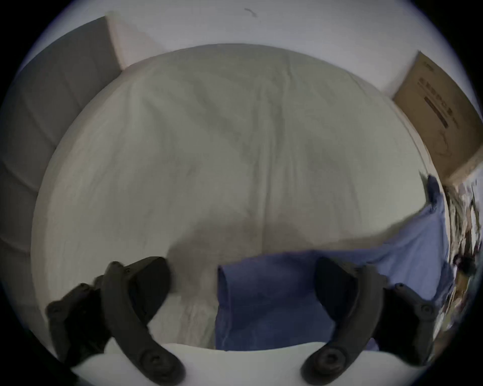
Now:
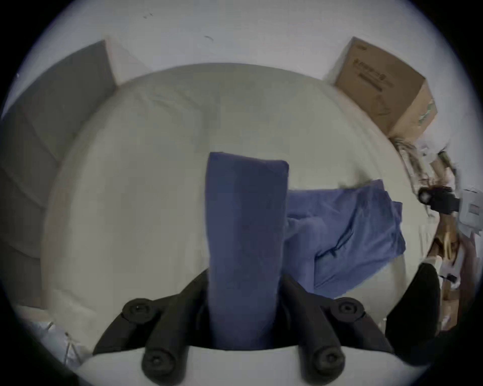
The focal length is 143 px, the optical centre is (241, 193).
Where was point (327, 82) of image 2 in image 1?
[386, 95]
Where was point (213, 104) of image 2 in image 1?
[253, 120]
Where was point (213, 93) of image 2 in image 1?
[252, 88]
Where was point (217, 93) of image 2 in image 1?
[261, 88]
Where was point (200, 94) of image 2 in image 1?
[225, 87]
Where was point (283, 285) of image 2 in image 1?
on the gripper
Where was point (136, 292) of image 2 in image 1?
out of view
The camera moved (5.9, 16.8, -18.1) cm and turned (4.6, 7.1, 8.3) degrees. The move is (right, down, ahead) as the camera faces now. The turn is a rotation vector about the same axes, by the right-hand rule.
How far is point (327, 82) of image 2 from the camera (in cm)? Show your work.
Same point in image 1: (386, 95)
Lens distortion: too large to triangulate
Estimated depth ≈ 72.6 cm
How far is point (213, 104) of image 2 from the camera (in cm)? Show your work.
Same point in image 1: (253, 120)
Lens distortion: too large to triangulate
Estimated depth ≈ 32.6 cm
